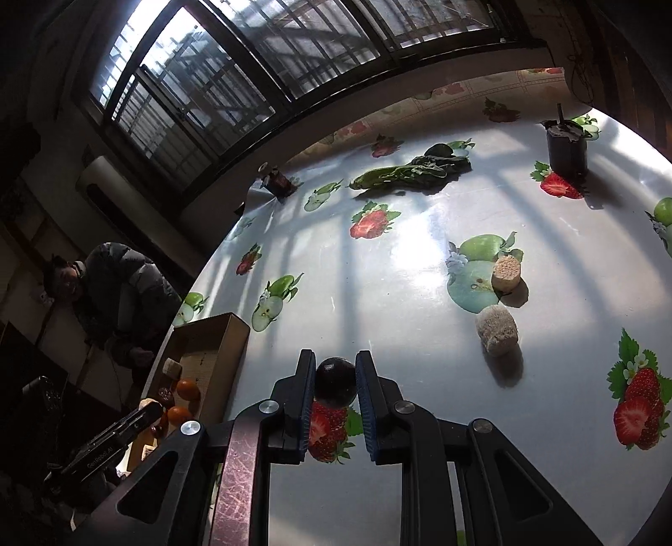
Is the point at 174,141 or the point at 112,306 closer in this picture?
the point at 112,306

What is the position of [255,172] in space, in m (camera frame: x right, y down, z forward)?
(-0.448, -0.685, 1.349)

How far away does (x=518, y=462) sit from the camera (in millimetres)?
45

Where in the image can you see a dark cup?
[566,146]

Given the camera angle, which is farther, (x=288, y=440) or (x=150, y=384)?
(x=150, y=384)

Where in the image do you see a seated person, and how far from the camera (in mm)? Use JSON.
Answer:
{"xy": [122, 290], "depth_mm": 866}

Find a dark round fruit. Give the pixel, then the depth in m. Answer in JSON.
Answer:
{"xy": [335, 381], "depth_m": 0.111}

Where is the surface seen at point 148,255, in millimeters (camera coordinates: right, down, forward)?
(-1371, -256, 1562)

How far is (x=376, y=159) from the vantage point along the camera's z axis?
46.9cm

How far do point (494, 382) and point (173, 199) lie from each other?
2.317 meters

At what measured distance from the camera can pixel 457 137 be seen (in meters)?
0.362

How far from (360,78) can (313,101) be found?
280 mm

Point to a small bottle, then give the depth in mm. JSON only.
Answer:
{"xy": [277, 182], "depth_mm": 602}

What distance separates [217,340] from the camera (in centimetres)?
36.3

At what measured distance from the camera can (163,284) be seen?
3.245ft

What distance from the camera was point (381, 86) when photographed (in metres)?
0.839

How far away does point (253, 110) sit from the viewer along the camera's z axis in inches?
46.14

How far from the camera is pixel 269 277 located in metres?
0.396

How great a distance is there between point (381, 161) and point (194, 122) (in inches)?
60.85

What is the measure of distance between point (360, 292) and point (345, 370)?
0.160 meters

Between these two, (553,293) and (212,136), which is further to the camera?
(212,136)
